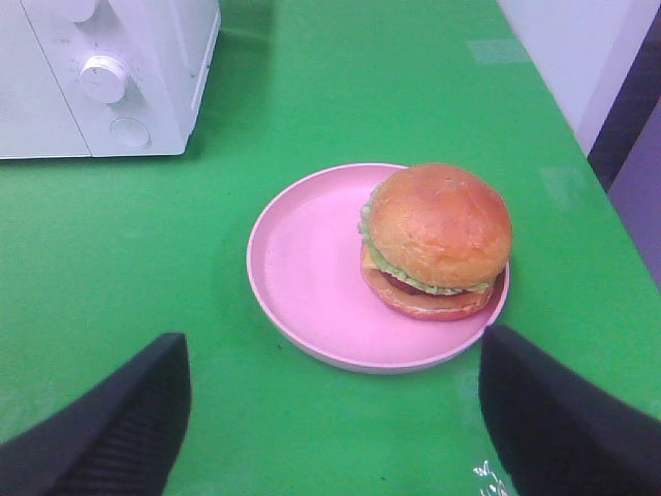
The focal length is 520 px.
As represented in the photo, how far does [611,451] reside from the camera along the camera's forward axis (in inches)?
2.98

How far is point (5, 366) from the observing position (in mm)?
371

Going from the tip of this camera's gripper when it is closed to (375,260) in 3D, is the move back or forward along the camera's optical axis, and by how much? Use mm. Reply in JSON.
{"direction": "forward", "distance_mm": 240}

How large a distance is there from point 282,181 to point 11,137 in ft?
0.844

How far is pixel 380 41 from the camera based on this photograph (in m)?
0.680

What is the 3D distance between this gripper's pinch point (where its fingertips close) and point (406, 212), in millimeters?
228

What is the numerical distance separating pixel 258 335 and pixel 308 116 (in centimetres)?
27.6

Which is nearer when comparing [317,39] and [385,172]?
[385,172]

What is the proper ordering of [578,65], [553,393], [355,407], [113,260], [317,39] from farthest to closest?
[317,39] > [578,65] > [113,260] > [355,407] > [553,393]

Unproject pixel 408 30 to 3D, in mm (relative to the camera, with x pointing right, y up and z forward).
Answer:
(105, 268, 699)

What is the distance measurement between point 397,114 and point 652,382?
0.351 metres

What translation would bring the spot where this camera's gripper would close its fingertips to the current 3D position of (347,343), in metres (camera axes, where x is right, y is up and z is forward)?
(0.012, -0.053, 0.259)

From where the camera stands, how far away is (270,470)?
1.078ft

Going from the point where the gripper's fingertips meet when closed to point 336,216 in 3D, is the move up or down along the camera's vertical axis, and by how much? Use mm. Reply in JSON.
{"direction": "up", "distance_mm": 43}

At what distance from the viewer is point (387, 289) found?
0.378m

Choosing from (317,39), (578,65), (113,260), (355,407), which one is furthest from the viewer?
(317,39)

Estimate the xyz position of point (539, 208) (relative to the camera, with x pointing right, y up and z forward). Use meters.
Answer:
(0.197, 0.020, 0.489)

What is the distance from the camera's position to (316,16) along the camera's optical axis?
72.0 centimetres

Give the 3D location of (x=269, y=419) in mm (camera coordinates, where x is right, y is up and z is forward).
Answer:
(-42, -128, 350)

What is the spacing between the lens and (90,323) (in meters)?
0.396

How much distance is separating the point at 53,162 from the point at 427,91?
1.345 feet

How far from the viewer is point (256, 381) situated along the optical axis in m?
0.367

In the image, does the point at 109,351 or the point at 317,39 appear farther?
the point at 317,39

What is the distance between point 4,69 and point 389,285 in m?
0.368

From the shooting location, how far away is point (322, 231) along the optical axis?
1.480ft

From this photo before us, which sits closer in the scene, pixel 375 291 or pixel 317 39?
pixel 375 291

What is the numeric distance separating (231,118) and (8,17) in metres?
0.221
